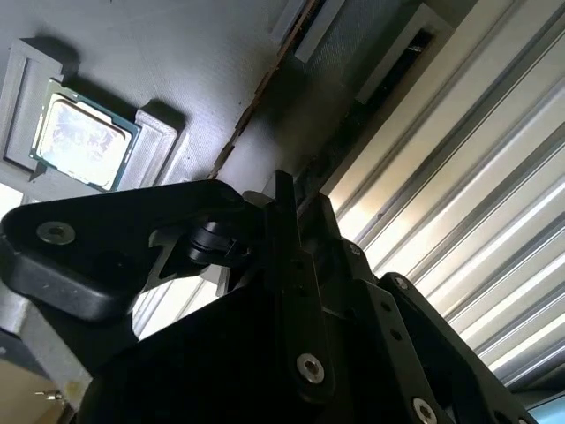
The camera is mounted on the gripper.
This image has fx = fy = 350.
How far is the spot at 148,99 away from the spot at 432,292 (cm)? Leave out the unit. 18.3
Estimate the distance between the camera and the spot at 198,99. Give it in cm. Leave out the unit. 14.4
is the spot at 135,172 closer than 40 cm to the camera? Yes
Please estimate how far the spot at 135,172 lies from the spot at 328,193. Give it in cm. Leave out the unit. 8.9
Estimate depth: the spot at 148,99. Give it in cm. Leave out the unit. 14.4
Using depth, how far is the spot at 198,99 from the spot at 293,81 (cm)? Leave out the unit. 4.0
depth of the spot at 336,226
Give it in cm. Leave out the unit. 13.5
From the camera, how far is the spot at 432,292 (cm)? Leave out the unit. 20.6
